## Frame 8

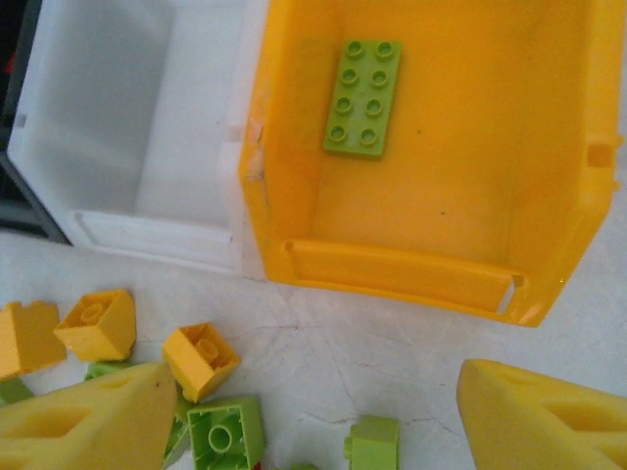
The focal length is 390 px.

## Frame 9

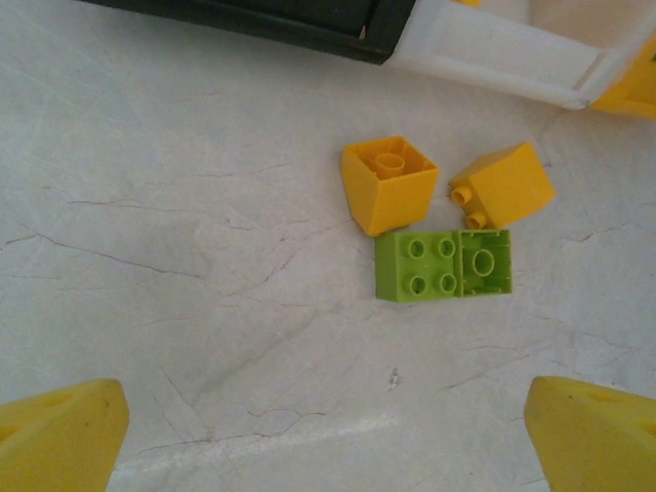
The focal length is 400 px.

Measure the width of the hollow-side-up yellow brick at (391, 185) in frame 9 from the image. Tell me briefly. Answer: About 4.2 cm across.
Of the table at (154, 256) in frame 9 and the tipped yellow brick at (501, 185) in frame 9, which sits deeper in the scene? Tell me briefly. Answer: The tipped yellow brick is deeper.
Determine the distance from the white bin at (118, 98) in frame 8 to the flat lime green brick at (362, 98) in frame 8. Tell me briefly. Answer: Roughly 14.0 cm in a straight line.
